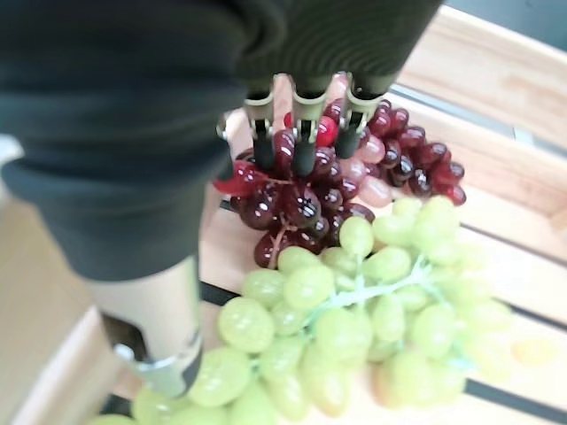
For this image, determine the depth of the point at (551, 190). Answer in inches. approximately 10.7 in
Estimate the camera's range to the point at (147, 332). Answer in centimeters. approximately 7.0 cm
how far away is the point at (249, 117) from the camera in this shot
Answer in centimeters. approximately 15.3 cm
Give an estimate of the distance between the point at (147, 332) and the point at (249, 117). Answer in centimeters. approximately 12.0 cm
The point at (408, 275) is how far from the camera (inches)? approximately 6.5 in
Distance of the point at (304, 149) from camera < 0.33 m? yes
